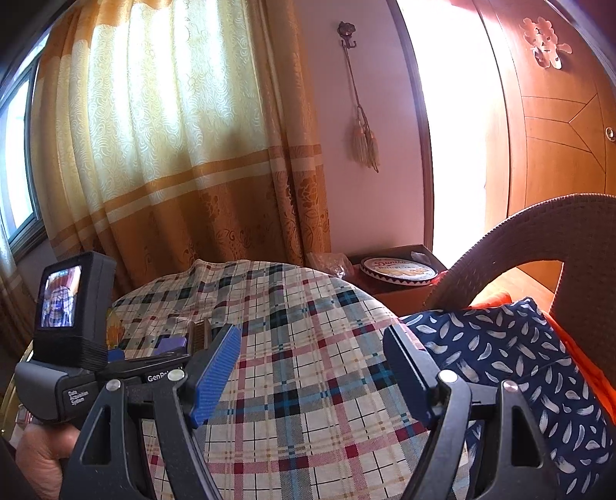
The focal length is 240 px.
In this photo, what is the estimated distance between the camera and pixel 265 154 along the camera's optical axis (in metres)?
0.55

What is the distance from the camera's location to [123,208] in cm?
50.9

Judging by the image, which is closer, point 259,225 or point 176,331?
point 176,331

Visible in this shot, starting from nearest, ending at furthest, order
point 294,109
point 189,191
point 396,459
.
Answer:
point 396,459, point 294,109, point 189,191

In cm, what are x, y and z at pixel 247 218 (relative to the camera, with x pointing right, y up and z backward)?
(-18.3, 13.4, -66.1)

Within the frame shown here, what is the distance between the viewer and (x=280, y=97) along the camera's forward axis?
0.48m

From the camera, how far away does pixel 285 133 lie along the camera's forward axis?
52.7cm

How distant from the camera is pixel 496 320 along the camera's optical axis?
259mm

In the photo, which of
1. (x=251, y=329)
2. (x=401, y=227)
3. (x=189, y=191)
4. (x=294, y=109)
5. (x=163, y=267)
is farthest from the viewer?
(x=401, y=227)

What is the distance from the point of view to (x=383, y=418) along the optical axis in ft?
0.44

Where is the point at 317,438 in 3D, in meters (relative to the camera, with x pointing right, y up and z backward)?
(0.004, -0.123, -0.134)

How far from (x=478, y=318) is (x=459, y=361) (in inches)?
3.65

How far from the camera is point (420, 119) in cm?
73.4

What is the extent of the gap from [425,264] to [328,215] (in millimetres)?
384

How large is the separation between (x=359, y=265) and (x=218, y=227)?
0.45 metres

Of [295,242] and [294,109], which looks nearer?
[294,109]

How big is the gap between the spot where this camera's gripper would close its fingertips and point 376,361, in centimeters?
8.8

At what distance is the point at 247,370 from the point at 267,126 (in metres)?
0.53

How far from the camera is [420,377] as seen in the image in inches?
2.82

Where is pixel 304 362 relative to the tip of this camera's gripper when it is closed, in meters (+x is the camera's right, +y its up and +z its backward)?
(-0.007, -0.052, -0.073)

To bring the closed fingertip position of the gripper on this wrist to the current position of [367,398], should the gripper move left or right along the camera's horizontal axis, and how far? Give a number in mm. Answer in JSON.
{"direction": "right", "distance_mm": 41}

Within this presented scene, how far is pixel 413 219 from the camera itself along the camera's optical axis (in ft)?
3.00

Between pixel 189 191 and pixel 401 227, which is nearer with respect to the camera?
pixel 189 191

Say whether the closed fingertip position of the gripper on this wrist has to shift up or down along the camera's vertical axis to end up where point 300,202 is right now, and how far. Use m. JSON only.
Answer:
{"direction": "up", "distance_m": 0.198}

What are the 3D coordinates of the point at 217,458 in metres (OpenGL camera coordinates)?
(-0.071, -0.148, -0.125)

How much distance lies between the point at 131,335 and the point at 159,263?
1.384 feet

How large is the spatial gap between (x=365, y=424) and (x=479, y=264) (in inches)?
12.80
